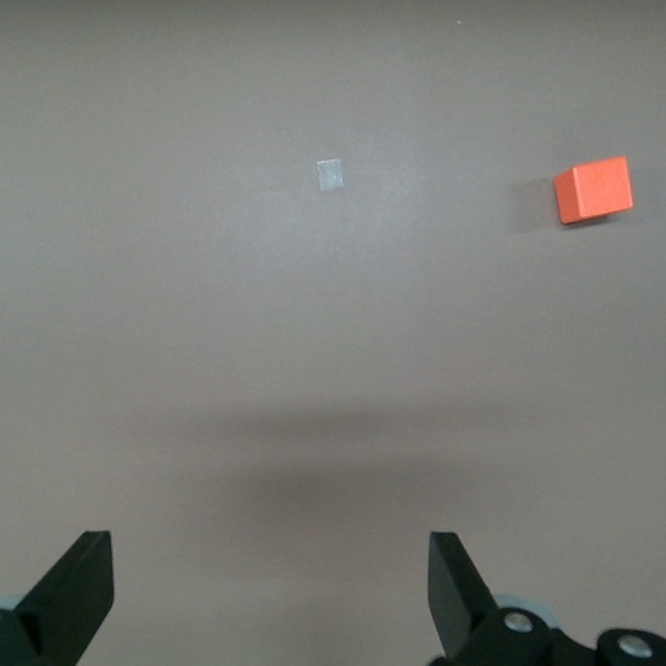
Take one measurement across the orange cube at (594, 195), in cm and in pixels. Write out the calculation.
Actual size ≈ 5.0 cm
Edges: (587, 163), (599, 215)
Apparent size = √((599 - 587)² + (215 - 163)²) = 53 px
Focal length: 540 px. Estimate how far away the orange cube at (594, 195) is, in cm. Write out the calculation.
Distance = focal length · actual size / apparent size = 540 · 5.0 / 53 = 50.9 cm
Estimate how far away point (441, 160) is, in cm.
54.6
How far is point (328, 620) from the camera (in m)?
0.60
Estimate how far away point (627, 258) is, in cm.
54.2
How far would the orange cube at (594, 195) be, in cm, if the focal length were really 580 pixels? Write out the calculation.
Distance = focal length · actual size / apparent size = 580 · 5.0 / 53 = 54.7 cm
